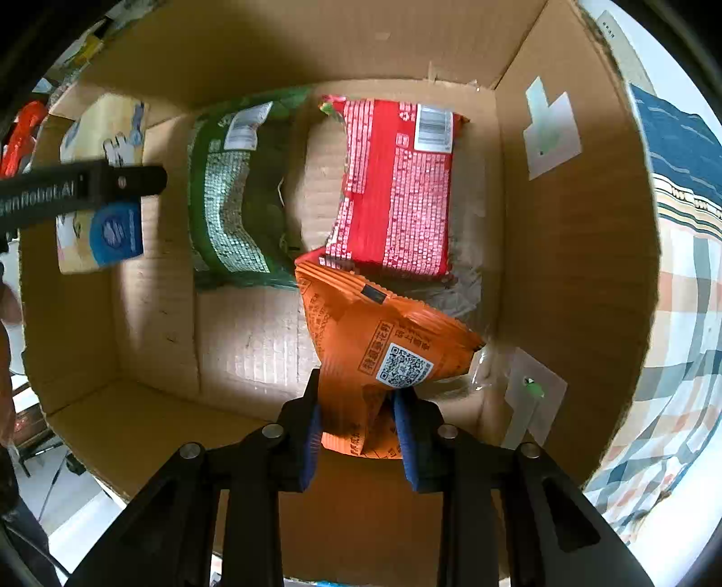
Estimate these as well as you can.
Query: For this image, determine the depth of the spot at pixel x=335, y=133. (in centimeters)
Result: 14.5
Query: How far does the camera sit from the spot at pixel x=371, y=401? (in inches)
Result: 3.7
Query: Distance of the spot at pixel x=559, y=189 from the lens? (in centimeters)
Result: 8.9
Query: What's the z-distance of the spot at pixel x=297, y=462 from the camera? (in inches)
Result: 2.7
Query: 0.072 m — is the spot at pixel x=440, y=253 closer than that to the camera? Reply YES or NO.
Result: NO
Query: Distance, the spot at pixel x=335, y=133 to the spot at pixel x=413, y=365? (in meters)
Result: 0.139
